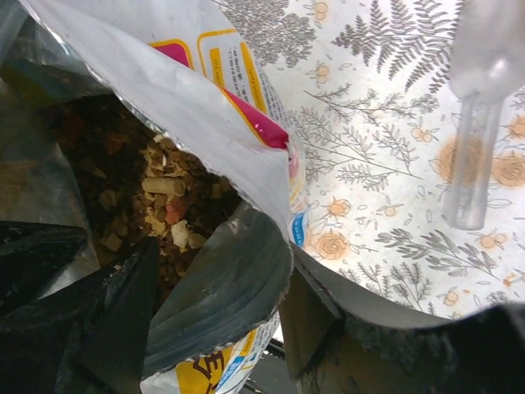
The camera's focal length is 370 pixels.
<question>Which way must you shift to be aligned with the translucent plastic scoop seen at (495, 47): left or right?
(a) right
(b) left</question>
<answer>a</answer>
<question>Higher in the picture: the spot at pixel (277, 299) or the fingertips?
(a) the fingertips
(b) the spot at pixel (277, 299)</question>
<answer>a</answer>
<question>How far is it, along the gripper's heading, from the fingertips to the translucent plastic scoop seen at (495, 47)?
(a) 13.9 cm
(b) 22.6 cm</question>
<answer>b</answer>
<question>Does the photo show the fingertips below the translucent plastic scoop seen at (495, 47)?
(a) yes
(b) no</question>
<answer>a</answer>
